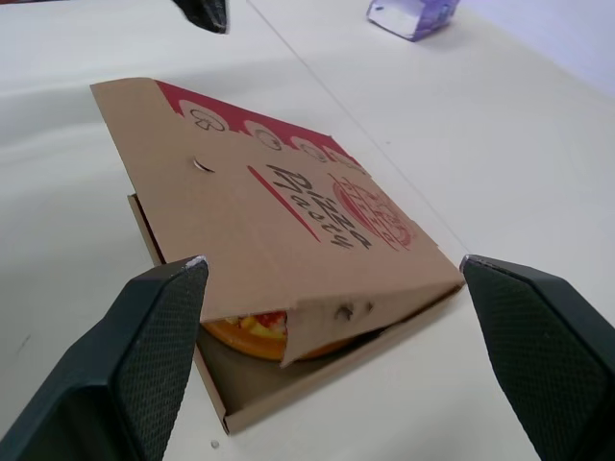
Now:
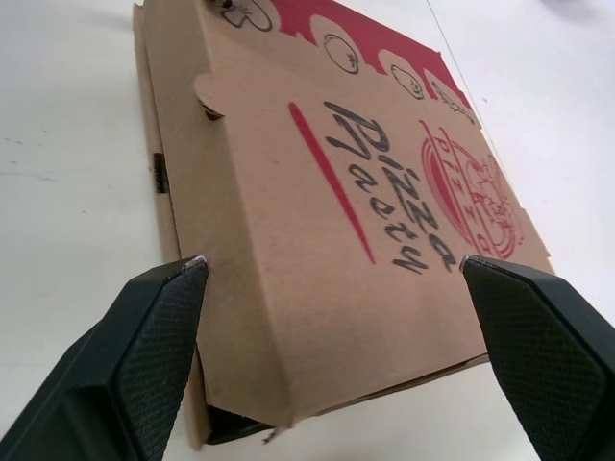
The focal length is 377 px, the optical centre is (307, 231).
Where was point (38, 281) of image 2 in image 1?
hidden
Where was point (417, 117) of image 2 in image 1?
[325, 171]
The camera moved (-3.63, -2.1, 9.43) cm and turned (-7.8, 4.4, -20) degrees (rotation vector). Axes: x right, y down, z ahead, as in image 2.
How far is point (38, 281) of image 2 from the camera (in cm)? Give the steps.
In image 1: hidden, so can't triangulate
Depth ~ 13.7 cm
